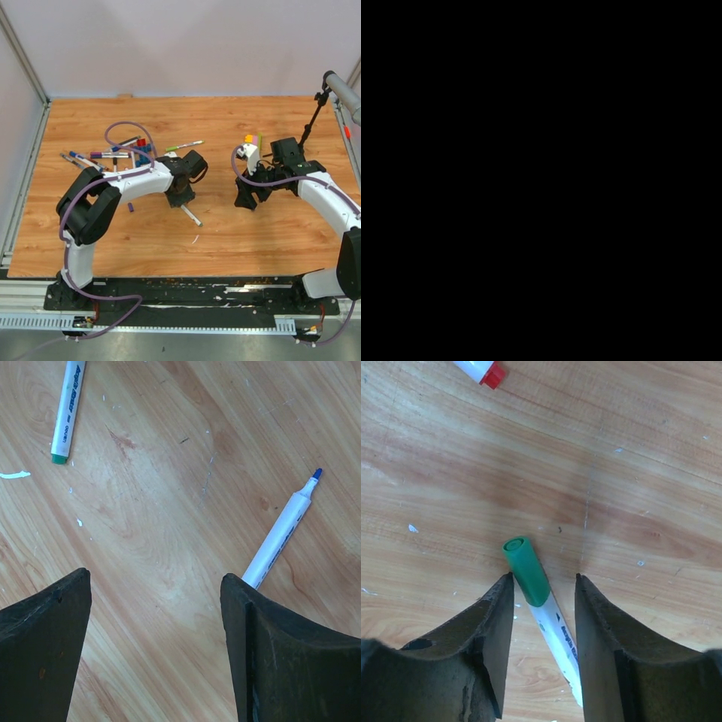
(1) Find the left/right offset of the blue pen at 280,530 relative to the tips of the gripper.
A) 81 mm right
B) 81 mm left
Solution: A
(2) How far forward must the end effector still travel before its fingertips draw even with the blue pen at 280,530?
A) 273 mm
B) 28 mm
C) 60 mm
D) 128 mm
Solution: C
